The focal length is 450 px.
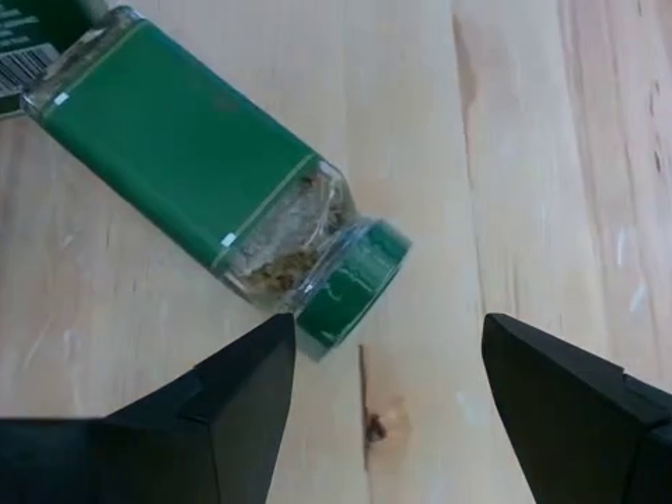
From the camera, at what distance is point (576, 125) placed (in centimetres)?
17.4

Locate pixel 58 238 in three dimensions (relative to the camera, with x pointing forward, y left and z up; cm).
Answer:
(15.1, 9.4, 0.4)

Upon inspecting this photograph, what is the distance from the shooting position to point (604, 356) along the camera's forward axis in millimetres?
157

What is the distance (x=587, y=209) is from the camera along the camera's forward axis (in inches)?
6.61

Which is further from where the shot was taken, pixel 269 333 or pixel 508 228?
pixel 508 228

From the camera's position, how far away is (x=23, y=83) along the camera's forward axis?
0.470 feet

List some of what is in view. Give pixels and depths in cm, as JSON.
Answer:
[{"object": "jar", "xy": [219, 182], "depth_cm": 11.7}]

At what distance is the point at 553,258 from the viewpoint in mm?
163

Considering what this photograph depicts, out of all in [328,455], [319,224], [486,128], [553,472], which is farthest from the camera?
[486,128]

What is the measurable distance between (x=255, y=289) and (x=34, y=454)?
0.084m

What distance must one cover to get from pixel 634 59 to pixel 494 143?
2.84 inches

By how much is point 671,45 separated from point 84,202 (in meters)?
0.235

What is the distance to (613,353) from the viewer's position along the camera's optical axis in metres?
0.158

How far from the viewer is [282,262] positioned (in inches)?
4.67

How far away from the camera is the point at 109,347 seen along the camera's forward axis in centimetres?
14.6

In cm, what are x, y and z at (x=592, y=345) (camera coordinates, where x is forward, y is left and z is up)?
(15.8, -9.0, -3.3)

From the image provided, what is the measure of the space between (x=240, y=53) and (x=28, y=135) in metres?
0.080

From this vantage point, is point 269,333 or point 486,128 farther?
point 486,128
